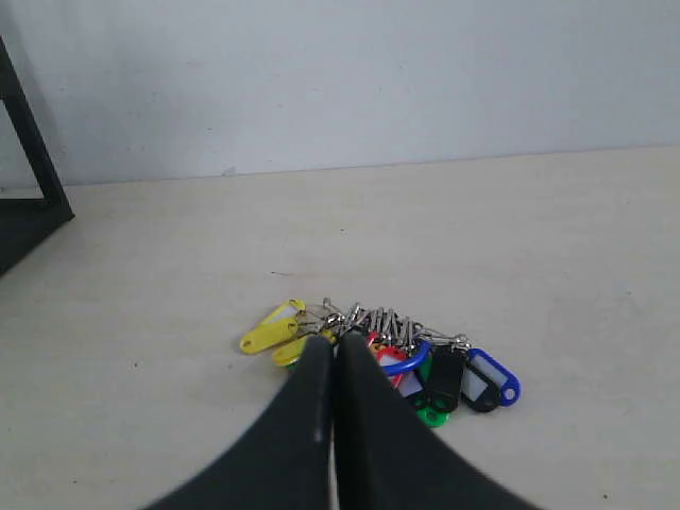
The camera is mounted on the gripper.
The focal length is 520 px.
| estimated depth of the spot at (x=90, y=210) (cm) | 66.8 |
| range the rack located at (x=27, y=202) to the spot at (x=343, y=156) (cm) | 40.1 |
| camera depth of the rack located at (x=27, y=202) (cm) | 65.9 |
| which farther the spot at (x=403, y=362) vs the spot at (x=522, y=39) | spot at (x=522, y=39) |
